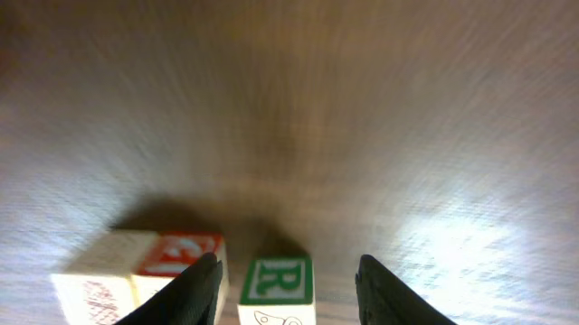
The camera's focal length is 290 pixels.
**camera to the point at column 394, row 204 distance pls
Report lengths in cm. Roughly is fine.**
Depth: 12cm.

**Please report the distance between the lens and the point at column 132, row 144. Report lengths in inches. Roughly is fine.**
I'd say 5in.

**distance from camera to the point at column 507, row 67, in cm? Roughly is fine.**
I'd estimate 10cm.

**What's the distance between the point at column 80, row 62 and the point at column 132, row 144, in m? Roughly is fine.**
I'd say 0.04m.

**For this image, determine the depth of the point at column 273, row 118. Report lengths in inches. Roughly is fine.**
The point at column 273, row 118 sits about 4in away.

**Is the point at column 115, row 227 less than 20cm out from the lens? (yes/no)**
yes

